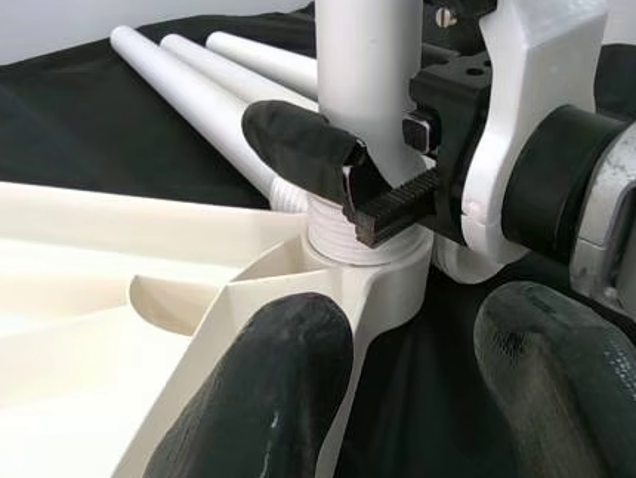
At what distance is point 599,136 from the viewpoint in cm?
16.2

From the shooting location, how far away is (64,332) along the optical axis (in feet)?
0.72

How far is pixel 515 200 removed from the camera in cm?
17.3

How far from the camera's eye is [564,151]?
6.50 inches

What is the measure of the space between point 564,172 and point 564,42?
0.04 m

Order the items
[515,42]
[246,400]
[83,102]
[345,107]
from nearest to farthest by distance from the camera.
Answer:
[246,400] → [515,42] → [345,107] → [83,102]

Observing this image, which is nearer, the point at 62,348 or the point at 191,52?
the point at 62,348

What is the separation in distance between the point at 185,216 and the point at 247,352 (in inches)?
6.95

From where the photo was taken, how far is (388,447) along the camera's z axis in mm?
177

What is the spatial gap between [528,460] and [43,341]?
0.19 meters

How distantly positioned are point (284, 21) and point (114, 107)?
275mm

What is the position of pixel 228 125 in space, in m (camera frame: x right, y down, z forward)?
(-0.048, -0.062, 0.334)

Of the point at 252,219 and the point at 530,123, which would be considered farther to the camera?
the point at 252,219

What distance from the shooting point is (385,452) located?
0.18 meters

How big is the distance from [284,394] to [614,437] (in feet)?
0.12

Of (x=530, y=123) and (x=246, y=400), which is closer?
(x=246, y=400)

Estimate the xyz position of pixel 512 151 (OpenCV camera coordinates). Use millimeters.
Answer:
(57, -25, 172)

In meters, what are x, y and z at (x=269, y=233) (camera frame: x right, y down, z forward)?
(-0.019, -0.002, 0.242)

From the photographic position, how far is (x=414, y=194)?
0.20 meters

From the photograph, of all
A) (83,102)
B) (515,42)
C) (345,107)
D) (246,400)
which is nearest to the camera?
(246,400)

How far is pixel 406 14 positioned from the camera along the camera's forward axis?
19.6 centimetres

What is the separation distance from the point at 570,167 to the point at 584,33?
4.2cm

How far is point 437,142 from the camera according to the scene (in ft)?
0.64
